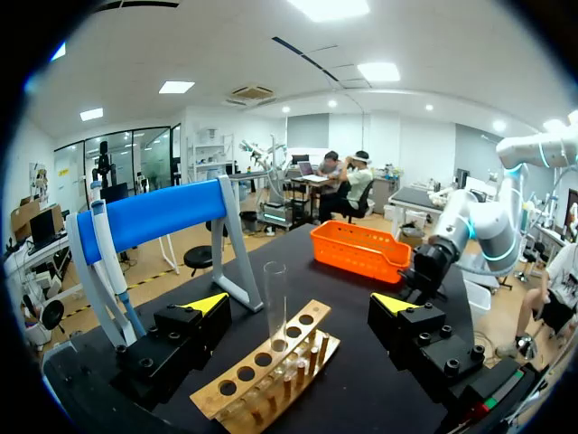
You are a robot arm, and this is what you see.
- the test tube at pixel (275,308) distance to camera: 0.2 metres
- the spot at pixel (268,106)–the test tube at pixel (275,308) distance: 5.2 metres
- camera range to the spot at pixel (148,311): 0.3 metres
